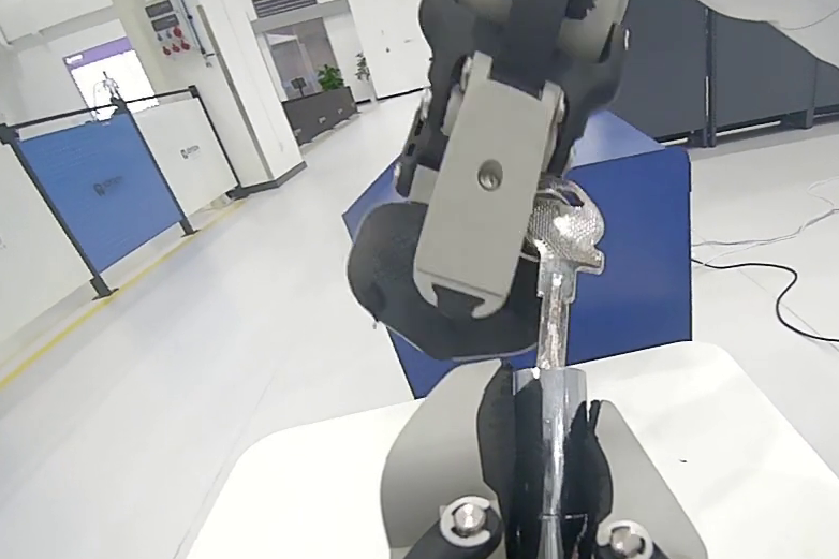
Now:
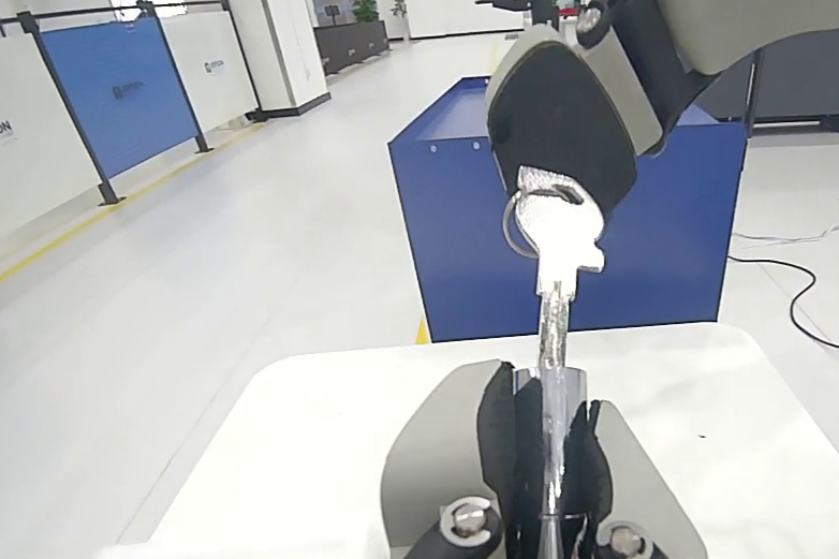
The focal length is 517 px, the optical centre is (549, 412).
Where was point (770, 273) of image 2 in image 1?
[752, 275]
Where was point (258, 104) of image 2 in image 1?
[236, 182]
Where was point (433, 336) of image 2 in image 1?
[416, 393]
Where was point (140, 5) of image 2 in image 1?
[113, 103]
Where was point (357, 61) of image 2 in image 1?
[328, 128]
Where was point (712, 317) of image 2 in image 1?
[687, 336]
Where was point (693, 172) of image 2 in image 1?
[643, 199]
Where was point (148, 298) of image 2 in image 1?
[147, 384]
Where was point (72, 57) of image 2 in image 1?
[52, 161]
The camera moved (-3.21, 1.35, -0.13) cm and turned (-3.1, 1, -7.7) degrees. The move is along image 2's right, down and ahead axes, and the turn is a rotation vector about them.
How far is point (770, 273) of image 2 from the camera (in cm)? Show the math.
In image 1: (752, 275)
Lens distortion: small
Corrected for the turn = (752, 275) rotated by (3.1, -1, 7.7) degrees = (763, 274)
Shift in x = 763 - 770 = -7 px, too small to triangulate
Depth by eye ≈ 214.7 cm
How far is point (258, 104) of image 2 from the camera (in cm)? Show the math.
In image 1: (236, 182)
Lens distortion: too large to triangulate
Depth by eye ≈ 506.3 cm
